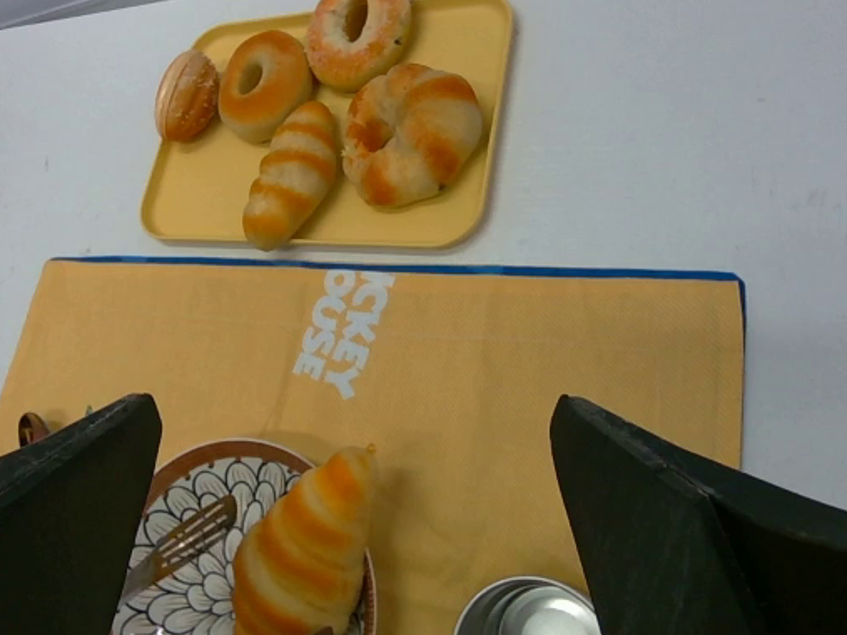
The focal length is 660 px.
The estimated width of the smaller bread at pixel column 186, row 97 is 5.1 centimetres.
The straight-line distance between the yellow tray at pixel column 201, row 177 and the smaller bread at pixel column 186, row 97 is 6.8 centimetres.
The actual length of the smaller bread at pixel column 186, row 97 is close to 8.0 centimetres.
